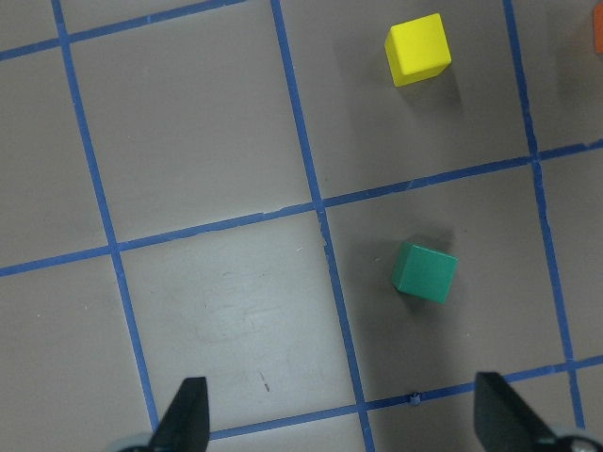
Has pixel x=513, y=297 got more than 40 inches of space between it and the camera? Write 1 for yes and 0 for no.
0
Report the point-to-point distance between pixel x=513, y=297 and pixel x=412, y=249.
about 6 inches
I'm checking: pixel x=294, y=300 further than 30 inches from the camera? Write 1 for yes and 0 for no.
0
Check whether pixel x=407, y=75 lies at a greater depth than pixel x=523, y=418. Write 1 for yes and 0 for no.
1
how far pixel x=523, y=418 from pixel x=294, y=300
about 15 inches
